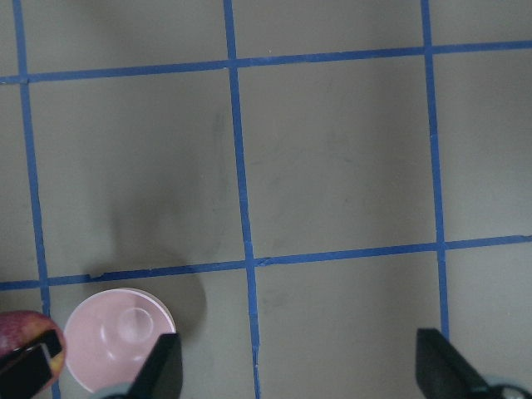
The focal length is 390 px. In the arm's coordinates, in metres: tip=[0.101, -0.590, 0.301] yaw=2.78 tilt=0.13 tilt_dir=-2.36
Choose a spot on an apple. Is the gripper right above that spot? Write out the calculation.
Apple: pixel (21, 326)
Going straight down, the gripper lands at: (267, 252)
Error right in the picture: about -0.220 m
Error up in the picture: about -0.045 m
Picture right, in the arm's axes = (cos(yaw), sin(yaw)) = (cos(2.78), sin(2.78)) = (-0.935, 0.354)
Picture up, in the arm's axes = (-sin(yaw), cos(yaw)) = (-0.354, -0.935)
Move = error right * picture right + error up * picture up = -0.220 * (-0.935, 0.354) + (-0.045) * (-0.354, -0.935) = (0.222, -0.036) m
Goal = tip + move = (0.101, -0.590) + (0.222, -0.036) = (0.323, -0.626) m
Length of the move = sqrt(0.222^2 + (-0.036)^2) = 0.225 m
Lined up (within 0.02 m)? 0.225 >= 0.02, so no
